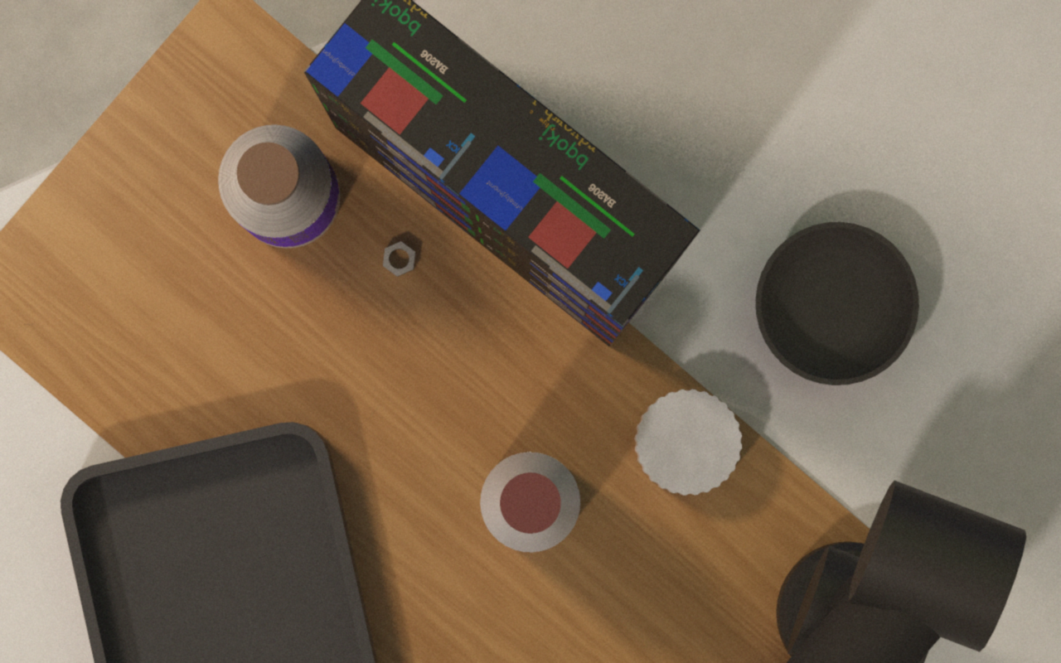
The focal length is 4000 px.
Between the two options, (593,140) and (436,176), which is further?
(593,140)

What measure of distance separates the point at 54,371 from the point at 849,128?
0.439 meters

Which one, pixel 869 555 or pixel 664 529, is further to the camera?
pixel 664 529

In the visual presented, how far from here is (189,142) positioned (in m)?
2.113

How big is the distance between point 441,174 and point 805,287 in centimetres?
36.0

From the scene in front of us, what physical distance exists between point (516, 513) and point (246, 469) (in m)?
0.202

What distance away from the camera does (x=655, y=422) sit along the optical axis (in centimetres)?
208.0

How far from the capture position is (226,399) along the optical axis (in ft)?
6.919

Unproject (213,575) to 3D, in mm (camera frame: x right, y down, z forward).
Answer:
(-167, 128, 2103)

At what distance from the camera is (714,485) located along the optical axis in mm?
2079

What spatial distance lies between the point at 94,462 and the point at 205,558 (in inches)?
3.07

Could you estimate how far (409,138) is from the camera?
180.5 centimetres

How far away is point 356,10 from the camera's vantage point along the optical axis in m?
1.807

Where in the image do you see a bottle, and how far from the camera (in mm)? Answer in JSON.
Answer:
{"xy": [530, 501], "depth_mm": 1963}

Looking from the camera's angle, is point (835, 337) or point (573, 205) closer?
point (573, 205)

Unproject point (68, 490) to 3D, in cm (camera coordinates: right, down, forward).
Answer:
(-23.9, 8.2, 207.2)

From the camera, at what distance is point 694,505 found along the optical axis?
6.913 ft

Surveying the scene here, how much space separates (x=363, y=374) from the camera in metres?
2.109
